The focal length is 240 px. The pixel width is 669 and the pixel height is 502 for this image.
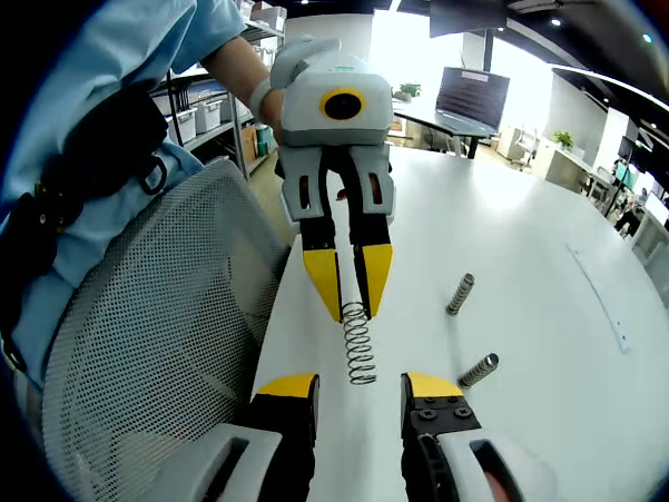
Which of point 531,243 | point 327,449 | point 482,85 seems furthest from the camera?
point 482,85

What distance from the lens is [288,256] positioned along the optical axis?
346 millimetres

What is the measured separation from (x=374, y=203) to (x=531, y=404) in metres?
0.267

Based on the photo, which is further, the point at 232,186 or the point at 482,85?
the point at 482,85

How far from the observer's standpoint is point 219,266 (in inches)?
9.84

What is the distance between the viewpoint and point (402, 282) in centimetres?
28.3

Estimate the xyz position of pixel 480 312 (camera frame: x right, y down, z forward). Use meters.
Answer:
(0.178, 0.074, 0.242)

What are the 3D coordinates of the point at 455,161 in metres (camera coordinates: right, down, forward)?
(0.380, -0.290, 0.643)

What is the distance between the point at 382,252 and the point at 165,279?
0.198 meters

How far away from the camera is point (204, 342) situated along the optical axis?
202 mm

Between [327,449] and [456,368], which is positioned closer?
[327,449]

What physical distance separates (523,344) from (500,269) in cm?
12.9

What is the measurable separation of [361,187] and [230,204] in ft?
0.598

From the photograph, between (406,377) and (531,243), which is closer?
(406,377)

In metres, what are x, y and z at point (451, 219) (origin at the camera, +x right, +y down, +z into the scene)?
(0.211, -0.059, 0.389)

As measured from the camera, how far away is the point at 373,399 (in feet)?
0.592

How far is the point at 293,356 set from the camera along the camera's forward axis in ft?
0.703

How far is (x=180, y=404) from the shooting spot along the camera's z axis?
0.147 meters

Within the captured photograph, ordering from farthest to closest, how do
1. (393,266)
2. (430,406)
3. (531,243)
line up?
(531,243) > (393,266) > (430,406)

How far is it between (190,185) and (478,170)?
72.8cm

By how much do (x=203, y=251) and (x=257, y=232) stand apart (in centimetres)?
8.8

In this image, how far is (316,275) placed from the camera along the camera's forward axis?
0.494ft

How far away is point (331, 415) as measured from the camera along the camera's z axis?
17.0cm
